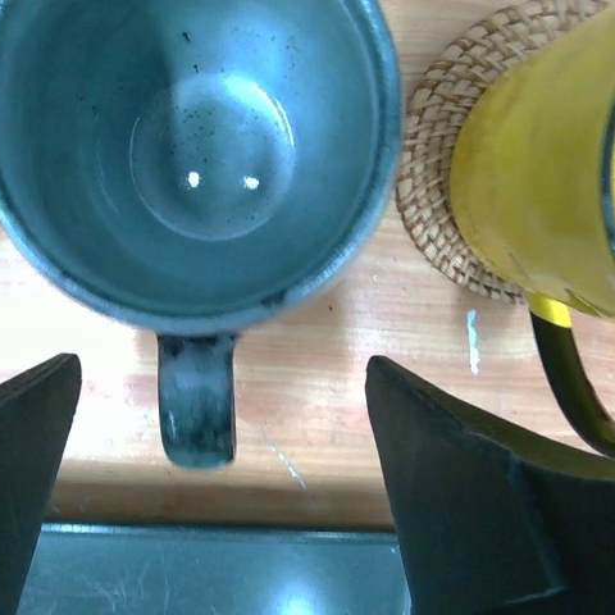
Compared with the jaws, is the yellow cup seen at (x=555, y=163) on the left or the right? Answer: Relative to my fingers, the yellow cup seen at (x=555, y=163) is on my right.
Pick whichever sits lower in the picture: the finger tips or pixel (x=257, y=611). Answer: In the picture, pixel (x=257, y=611) appears lower than the finger tips.
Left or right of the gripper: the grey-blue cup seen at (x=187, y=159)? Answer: The grey-blue cup seen at (x=187, y=159) is positioned to the gripper's left.
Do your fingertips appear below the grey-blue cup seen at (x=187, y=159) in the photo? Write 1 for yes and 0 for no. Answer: 1.
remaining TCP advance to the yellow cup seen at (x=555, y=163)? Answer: Moving straight along its axis, the tool tip reaches the level of the yellow cup seen at (x=555, y=163) after 0.01 m.
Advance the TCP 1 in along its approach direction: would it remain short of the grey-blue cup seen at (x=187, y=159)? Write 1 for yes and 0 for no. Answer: 1
